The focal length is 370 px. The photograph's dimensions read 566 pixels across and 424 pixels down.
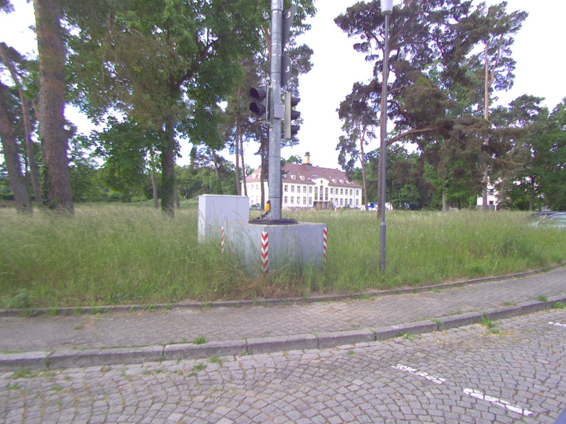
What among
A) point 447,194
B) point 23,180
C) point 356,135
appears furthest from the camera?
point 356,135

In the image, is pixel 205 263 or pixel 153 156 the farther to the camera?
pixel 153 156

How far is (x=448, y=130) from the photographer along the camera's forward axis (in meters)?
19.2

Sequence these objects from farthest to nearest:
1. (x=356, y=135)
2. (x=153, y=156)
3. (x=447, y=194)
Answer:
(x=356, y=135)
(x=447, y=194)
(x=153, y=156)

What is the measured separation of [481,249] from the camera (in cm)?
840

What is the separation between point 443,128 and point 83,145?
56.1 feet

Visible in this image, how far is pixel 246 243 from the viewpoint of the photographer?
6.08 meters

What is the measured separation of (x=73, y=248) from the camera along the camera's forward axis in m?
5.79

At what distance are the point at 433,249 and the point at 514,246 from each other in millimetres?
2608

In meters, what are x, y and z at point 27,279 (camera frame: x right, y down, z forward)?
(-3.66, 0.93, 5.44)

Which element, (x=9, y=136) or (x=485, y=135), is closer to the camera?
(x=9, y=136)

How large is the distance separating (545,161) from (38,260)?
8587 cm

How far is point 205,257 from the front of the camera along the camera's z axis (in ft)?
19.4

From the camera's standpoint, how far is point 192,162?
5791 cm

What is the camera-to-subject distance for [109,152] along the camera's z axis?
16.9m

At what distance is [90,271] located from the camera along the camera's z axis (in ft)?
18.9

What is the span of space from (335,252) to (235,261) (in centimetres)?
254

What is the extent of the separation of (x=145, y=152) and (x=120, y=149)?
2.81 metres

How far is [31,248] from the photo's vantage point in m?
5.66

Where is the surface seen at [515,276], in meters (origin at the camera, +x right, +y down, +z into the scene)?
(4.93, 1.32, 7.57)

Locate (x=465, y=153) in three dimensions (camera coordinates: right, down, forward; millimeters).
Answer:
(9589, -2970, 18724)

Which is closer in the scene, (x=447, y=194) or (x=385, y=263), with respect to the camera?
(x=385, y=263)

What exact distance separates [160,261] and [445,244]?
261 inches
